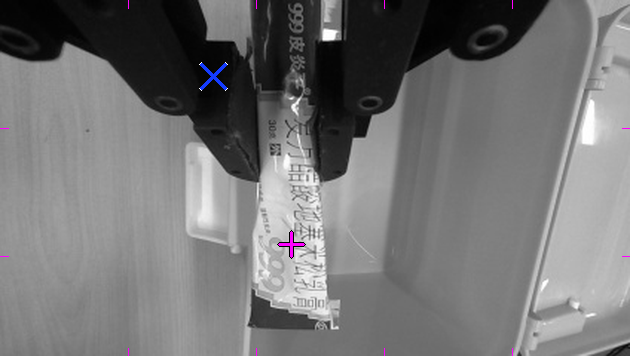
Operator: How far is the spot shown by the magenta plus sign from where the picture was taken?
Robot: 9.3 cm
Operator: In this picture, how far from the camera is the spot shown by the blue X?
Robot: 7.3 cm
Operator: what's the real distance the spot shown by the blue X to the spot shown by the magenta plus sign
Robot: 4.9 cm
